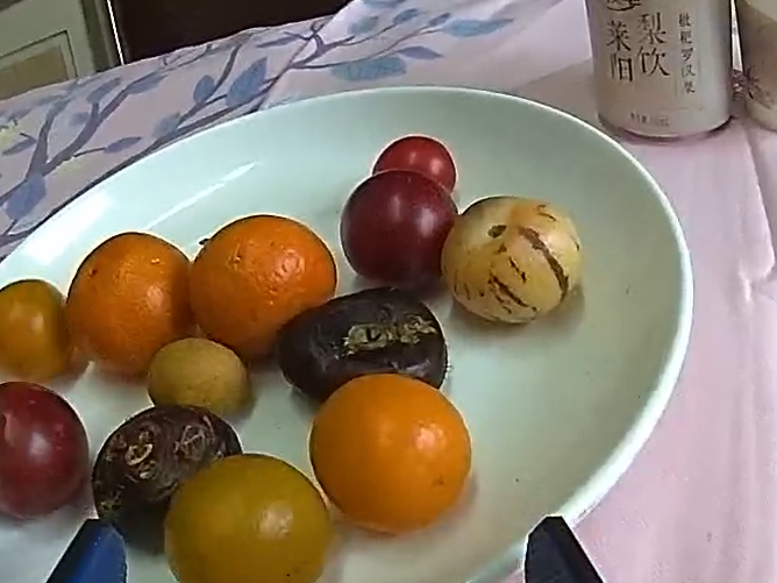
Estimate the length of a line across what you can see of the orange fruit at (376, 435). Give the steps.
True size ≈ 3.6 cm
Edge pixels: (336, 392), (446, 510)
Size in the image = √((446 − 336)² + (510 − 392)²) = 161 px
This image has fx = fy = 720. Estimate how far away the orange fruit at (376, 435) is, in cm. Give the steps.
Depth = focal length × true size / size in the image = 720 × 3.6 / 161 = 16.1 cm
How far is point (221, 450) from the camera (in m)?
0.18
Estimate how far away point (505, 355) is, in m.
0.20
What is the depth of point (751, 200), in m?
0.23
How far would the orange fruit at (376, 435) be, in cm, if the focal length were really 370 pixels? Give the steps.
Depth = focal length × true size / size in the image = 370 × 3.6 / 161 = 8.3 cm
